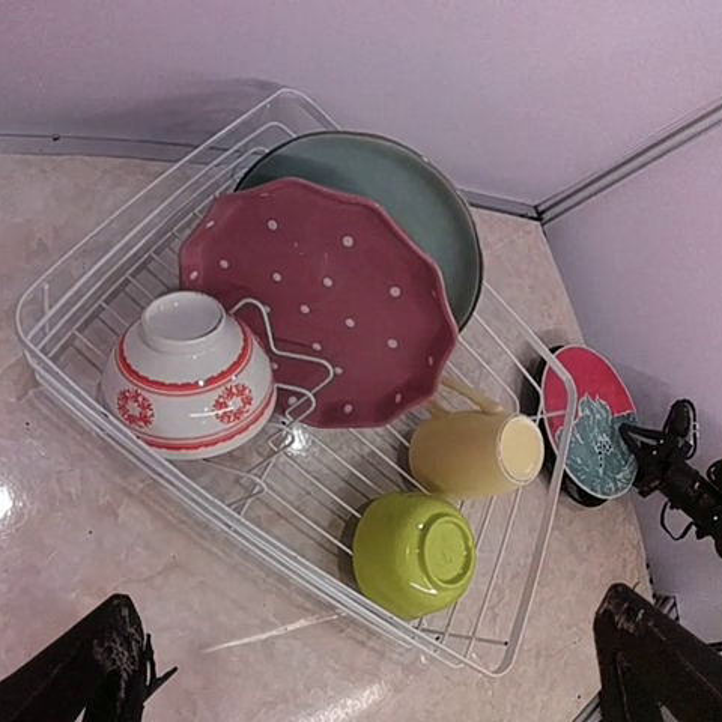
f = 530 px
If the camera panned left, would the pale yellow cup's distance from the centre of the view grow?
yes
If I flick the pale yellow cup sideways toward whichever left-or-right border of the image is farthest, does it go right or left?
left
